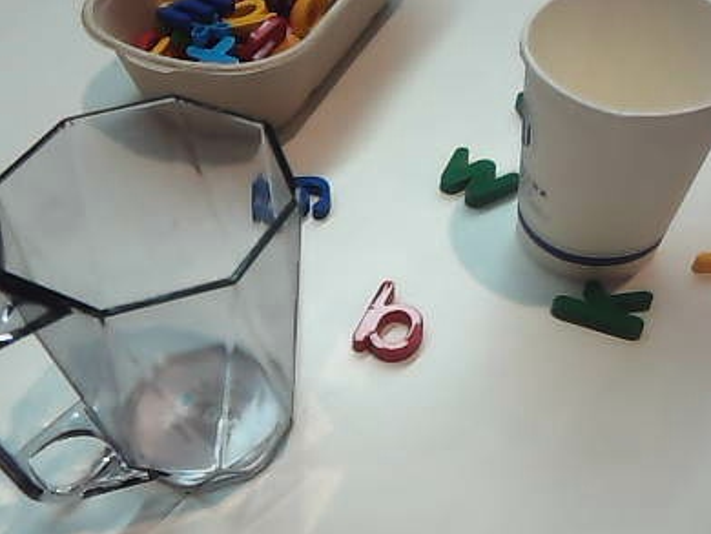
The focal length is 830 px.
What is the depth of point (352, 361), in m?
0.298
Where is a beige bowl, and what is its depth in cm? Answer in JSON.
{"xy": [307, 73], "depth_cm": 36.3}
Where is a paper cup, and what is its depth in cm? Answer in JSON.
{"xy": [626, 121], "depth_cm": 24.7}
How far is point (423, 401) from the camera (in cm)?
28.6
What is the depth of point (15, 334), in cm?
19.0
